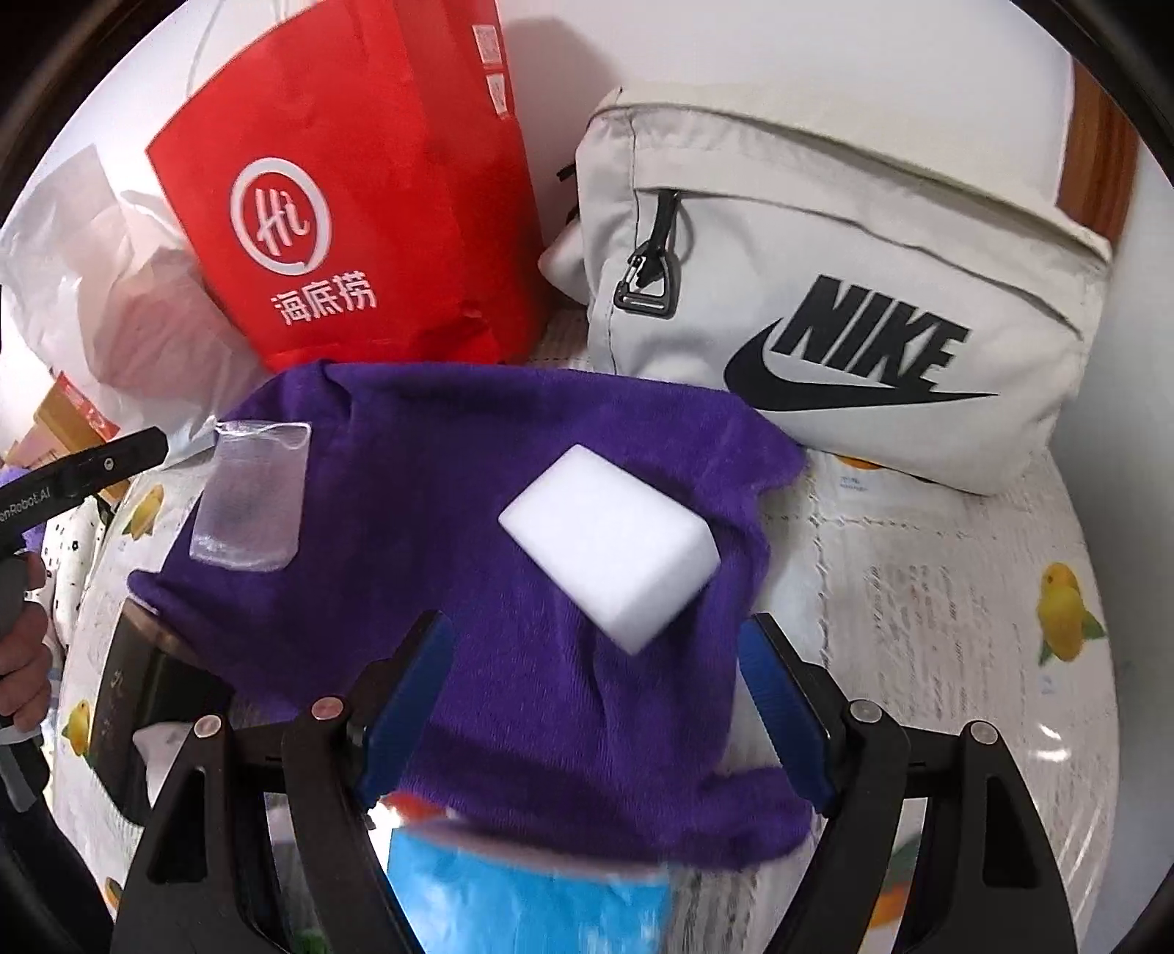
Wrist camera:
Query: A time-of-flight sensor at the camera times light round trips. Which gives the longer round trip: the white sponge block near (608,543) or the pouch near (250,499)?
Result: the pouch
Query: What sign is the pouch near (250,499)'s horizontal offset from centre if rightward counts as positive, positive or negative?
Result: negative
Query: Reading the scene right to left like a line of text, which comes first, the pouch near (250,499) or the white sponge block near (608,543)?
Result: the white sponge block
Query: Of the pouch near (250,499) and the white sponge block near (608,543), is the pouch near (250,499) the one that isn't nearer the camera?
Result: yes
